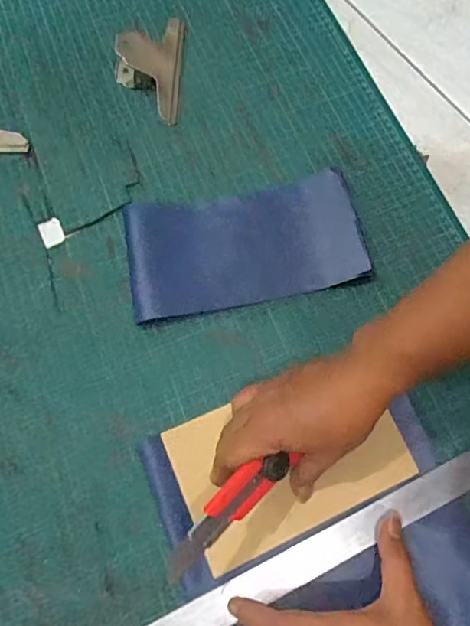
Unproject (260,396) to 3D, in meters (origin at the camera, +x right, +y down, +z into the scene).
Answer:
(0.022, 0.060, 0.363)

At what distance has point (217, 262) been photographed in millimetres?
482

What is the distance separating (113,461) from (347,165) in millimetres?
354

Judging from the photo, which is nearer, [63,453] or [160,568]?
[160,568]

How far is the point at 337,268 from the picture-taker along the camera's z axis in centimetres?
45.9

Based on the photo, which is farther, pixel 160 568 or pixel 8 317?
pixel 8 317

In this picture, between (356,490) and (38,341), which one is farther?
(38,341)

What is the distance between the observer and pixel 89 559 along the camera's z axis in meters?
0.42

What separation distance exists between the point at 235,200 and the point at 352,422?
0.27 meters

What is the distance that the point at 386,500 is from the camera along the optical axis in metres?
0.39

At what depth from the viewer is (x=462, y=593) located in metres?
0.37

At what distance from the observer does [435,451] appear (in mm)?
398

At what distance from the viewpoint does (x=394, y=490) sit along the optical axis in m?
0.39

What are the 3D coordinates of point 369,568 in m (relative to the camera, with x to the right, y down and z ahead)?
(0.104, 0.194, 0.367)

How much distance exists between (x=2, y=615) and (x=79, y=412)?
0.15 m

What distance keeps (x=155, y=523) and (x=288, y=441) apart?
0.477 ft

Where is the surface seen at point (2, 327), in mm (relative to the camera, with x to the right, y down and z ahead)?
(-202, 13, 489)

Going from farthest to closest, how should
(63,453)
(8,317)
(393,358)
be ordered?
1. (8,317)
2. (63,453)
3. (393,358)

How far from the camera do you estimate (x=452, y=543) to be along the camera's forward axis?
0.38 metres

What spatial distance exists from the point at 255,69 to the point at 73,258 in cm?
28.5

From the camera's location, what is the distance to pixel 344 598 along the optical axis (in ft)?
1.18

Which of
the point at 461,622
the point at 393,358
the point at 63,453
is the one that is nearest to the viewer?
the point at 393,358

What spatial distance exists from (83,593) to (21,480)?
104 millimetres
